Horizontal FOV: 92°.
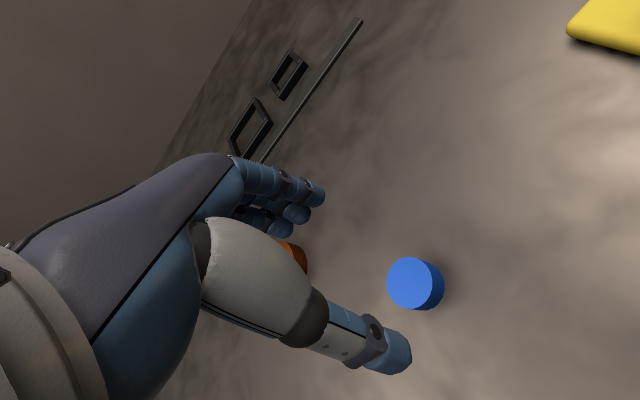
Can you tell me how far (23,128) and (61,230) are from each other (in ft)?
5.766

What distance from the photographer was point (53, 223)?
6.5 cm

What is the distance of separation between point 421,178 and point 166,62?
146.2cm

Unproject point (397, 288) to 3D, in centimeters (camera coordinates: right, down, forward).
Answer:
(5.3, 6.0, 21.0)

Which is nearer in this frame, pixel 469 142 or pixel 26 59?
pixel 469 142

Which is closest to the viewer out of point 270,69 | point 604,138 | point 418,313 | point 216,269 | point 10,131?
point 216,269

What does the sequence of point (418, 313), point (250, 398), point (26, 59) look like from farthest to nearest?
point (26, 59) > point (250, 398) > point (418, 313)

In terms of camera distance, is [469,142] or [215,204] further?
[469,142]

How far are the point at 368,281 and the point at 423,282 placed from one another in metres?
0.059

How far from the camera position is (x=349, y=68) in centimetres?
35.5

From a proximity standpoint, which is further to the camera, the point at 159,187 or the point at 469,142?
the point at 469,142

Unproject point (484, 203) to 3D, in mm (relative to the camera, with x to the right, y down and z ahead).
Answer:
(109, 2, 204)

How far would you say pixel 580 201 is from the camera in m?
0.169

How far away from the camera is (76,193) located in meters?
1.557

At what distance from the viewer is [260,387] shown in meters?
0.300

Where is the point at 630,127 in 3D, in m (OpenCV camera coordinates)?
(0.165, -0.038, 0.163)

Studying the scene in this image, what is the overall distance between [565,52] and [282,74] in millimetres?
357

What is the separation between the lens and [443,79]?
25.7 cm

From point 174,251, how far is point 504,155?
0.210m

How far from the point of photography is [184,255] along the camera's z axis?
6.8cm

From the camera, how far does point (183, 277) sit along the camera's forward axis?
0.067m

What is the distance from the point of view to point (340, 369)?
24.3 centimetres
